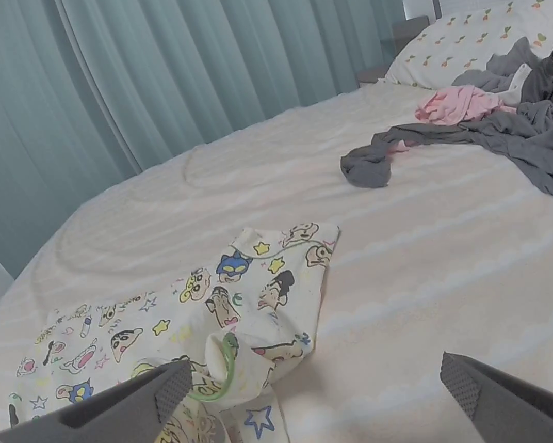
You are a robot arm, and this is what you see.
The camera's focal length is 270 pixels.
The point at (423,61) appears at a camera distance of 727 mm.
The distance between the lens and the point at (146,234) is 557 mm.
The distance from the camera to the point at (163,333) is 285 mm.
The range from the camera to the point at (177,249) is 438 mm.
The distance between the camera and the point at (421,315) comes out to 190 mm.
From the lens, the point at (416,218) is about 285 mm away.
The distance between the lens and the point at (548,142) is 244 mm.
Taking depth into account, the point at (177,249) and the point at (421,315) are 379 mm apart.
